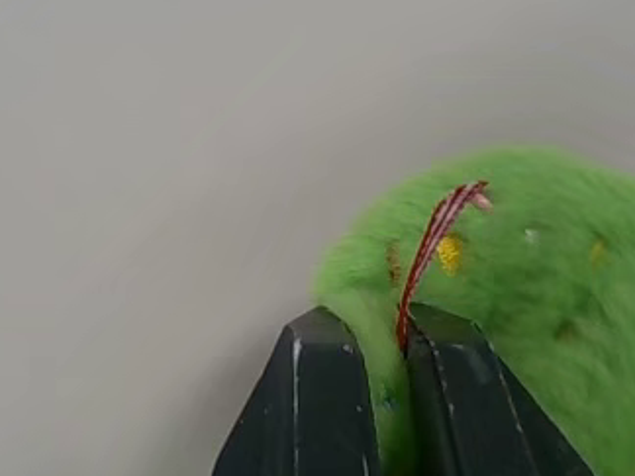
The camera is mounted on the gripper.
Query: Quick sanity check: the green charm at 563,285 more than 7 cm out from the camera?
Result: yes
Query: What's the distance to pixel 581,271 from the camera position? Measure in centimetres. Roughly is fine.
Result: Relative to the camera, pixel 581,271 sits at a depth of 11 cm.
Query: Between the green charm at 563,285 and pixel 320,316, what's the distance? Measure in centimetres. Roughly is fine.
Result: The distance from the green charm at 563,285 to pixel 320,316 is 3 cm.
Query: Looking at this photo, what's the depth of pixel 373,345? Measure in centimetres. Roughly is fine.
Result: From the viewpoint of this photo, pixel 373,345 is 9 cm away.
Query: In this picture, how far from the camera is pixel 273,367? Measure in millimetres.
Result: The camera sees pixel 273,367 at a depth of 83 mm.
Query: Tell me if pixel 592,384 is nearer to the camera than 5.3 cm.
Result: no
